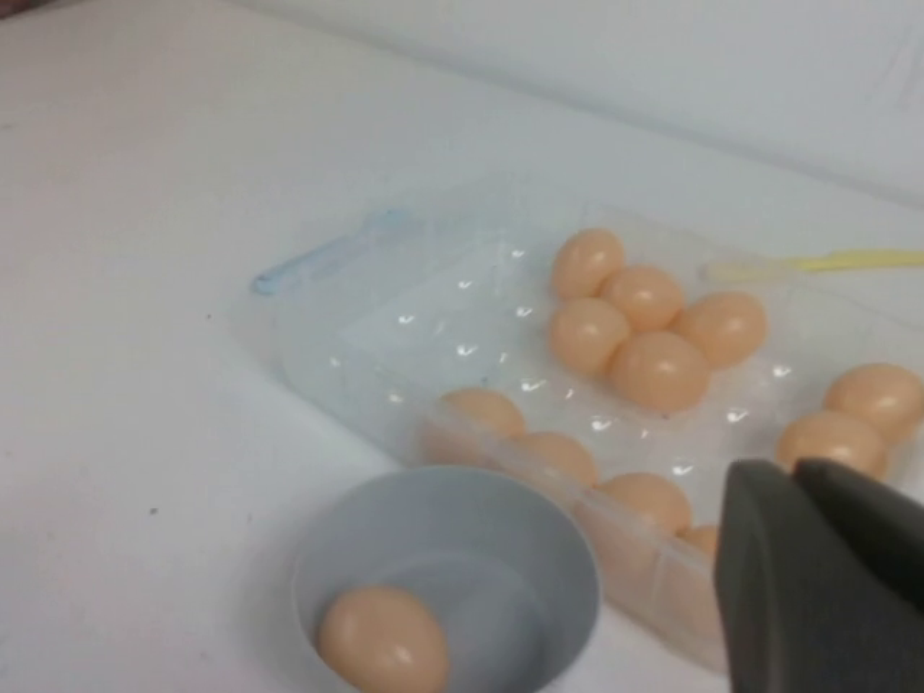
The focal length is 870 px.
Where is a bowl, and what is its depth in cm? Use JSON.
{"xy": [433, 491], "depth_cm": 39.4}
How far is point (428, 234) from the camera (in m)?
0.570
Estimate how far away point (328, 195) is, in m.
0.687
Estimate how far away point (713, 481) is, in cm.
44.0
